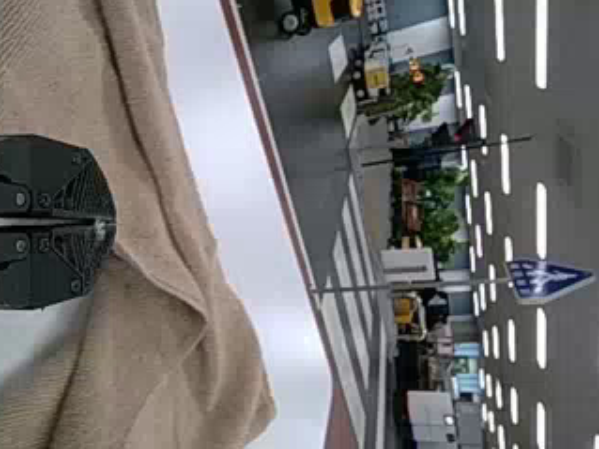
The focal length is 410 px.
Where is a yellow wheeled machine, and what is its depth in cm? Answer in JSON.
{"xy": [316, 17], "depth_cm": 371.5}
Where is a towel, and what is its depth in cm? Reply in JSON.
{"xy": [153, 380], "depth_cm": 28.1}
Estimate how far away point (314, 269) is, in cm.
392.3
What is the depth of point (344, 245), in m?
5.413
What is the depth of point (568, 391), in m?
5.947
